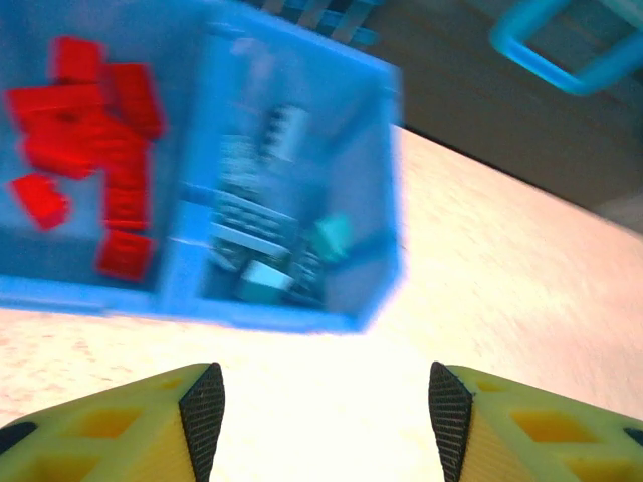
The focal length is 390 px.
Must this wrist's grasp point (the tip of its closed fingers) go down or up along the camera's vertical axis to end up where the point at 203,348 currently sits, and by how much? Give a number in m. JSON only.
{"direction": "down", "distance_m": 0.054}

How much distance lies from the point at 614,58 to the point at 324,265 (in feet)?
1.160

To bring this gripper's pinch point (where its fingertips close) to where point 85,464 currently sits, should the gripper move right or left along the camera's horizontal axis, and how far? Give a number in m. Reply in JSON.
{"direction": "left", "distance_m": 0.036}

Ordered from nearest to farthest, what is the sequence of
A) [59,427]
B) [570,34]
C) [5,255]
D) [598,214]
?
[59,427]
[5,255]
[570,34]
[598,214]

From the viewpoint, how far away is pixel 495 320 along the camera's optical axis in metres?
0.472

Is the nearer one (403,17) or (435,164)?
(403,17)

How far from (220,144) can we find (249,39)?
0.120m

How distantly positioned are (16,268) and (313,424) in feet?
0.859

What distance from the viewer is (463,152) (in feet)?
1.777

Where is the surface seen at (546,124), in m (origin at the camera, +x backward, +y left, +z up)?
(-0.474, -0.275, 0.143)

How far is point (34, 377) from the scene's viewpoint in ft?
0.872

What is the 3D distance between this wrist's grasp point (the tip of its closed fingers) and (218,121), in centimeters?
21.5

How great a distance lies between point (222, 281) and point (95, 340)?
0.103 meters

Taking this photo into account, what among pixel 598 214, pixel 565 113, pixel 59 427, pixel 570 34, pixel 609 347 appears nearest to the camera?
pixel 59 427

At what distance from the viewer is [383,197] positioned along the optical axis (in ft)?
1.040

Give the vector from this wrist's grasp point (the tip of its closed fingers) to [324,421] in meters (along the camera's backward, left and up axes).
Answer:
(-0.251, -0.001, -0.125)

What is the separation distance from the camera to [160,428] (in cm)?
6.2

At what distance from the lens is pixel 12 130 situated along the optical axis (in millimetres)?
298

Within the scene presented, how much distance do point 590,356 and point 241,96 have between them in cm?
55.6

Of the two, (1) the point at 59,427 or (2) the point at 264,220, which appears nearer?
(1) the point at 59,427

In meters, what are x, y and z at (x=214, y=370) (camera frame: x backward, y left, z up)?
(-0.089, 0.025, -0.030)

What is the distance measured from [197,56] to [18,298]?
21.4 centimetres

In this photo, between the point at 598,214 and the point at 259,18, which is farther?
the point at 598,214

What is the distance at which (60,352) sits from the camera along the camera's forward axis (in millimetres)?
276

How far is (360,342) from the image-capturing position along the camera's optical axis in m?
0.383

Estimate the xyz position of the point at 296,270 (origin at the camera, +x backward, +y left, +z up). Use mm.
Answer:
(-352, 22, -27)

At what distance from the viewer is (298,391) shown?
1.123ft
